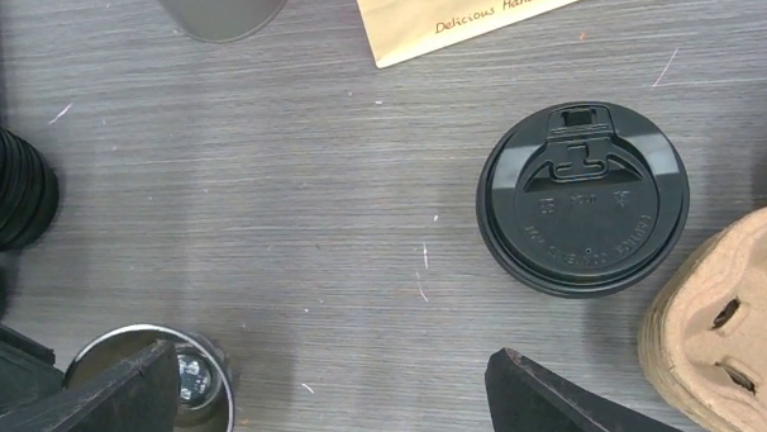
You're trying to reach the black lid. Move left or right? right
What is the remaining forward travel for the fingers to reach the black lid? 10.2 cm
